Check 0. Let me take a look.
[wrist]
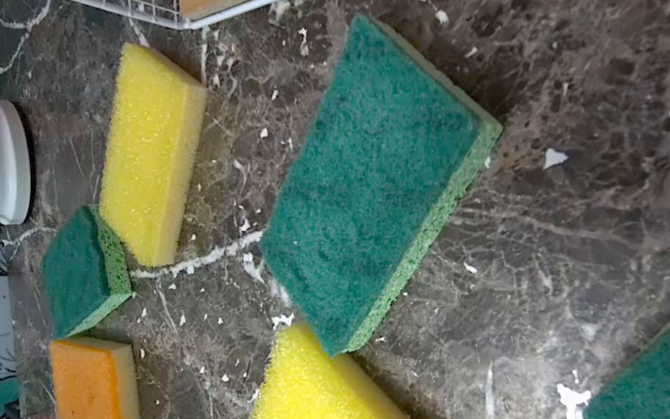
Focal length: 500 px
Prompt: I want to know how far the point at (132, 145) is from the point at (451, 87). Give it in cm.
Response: Approx. 23.4cm

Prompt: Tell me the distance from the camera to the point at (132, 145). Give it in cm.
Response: Approx. 34.2cm

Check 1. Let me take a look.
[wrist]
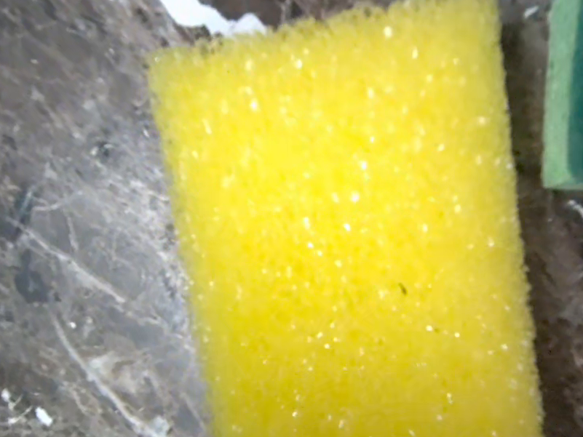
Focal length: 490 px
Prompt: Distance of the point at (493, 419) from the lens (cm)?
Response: Approx. 8.8cm

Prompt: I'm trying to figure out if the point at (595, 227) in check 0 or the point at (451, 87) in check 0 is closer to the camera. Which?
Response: The point at (595, 227) in check 0

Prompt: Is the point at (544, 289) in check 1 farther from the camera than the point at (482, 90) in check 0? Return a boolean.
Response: False

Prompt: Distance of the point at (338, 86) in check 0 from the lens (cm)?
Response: Approx. 20.9cm

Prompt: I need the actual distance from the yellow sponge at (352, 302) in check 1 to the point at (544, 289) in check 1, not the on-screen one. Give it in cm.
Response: Approx. 4.8cm

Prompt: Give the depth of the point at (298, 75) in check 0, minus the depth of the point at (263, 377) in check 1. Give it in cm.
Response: 15.7cm

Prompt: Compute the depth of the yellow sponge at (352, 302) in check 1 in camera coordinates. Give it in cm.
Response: Approx. 9.7cm

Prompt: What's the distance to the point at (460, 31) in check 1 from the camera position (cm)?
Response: Approx. 9.3cm

